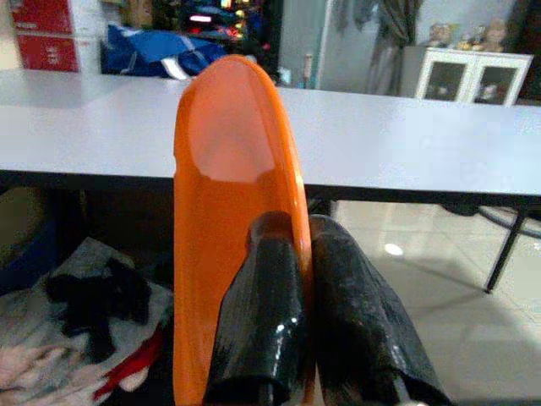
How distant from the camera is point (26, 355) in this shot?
636 millimetres

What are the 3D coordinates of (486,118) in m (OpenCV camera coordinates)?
(0.497, -0.180, 0.784)

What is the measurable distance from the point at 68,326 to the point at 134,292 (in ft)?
0.488

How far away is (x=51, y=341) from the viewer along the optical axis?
25.93 inches

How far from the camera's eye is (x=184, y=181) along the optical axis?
0.210 meters

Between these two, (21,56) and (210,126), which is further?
(21,56)

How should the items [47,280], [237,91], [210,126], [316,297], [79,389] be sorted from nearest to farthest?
[316,297], [237,91], [210,126], [79,389], [47,280]

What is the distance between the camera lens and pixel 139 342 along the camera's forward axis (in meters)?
0.718

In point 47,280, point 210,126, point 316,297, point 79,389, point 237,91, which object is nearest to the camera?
point 316,297

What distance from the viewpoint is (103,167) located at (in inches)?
14.35

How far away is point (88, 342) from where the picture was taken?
0.672 metres

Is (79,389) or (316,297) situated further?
(79,389)

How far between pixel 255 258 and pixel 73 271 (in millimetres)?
899

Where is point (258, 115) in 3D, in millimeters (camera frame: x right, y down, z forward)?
(-5, -30, 128)

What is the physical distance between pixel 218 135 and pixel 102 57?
108.8 centimetres

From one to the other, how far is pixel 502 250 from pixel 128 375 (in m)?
1.240

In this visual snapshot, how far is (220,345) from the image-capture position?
61 mm

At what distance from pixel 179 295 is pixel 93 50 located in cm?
104.3

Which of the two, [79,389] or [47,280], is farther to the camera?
[47,280]

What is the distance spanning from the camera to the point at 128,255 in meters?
0.944

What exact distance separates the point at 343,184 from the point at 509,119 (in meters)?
0.643

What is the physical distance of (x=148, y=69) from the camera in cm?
102.1

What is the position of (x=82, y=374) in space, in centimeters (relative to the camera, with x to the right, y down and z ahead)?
(-35.3, 33.3, 63.6)
